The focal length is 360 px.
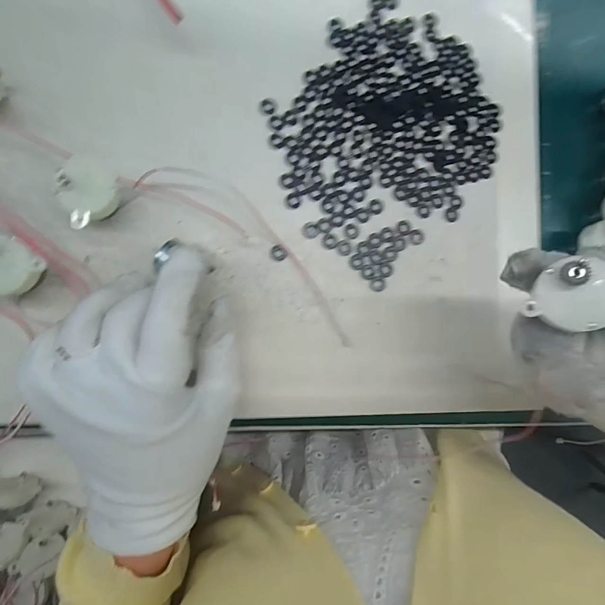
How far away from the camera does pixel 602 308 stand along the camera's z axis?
0.152 metres

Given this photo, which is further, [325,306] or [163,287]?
[325,306]

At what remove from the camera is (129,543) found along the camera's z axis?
7.67 inches

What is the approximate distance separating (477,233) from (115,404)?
0.833 feet

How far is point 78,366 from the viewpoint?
0.175 meters

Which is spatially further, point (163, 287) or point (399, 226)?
point (399, 226)

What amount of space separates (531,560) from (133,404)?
0.644 feet

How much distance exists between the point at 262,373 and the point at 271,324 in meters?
0.032

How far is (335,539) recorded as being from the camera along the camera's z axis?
0.642 feet

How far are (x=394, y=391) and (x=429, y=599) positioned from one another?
0.370 ft

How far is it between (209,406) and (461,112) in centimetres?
26.5

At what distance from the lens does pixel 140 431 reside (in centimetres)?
17.1

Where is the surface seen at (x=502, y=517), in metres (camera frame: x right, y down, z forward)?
(0.104, 0.112, 0.190)

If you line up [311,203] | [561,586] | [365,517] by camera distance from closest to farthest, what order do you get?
[561,586] → [365,517] → [311,203]

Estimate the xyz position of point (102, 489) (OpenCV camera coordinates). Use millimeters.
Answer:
(-103, 96, 187)

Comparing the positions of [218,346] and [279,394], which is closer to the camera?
[218,346]

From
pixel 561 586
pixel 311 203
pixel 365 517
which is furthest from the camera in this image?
pixel 311 203

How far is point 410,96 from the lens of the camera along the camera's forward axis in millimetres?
259

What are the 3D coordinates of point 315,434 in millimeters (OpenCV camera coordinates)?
(11, 115, 319)

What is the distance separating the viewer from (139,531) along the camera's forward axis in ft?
0.636

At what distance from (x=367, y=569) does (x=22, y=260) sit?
234 mm

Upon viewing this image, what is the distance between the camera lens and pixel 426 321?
0.255 m

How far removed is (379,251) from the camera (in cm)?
25.2
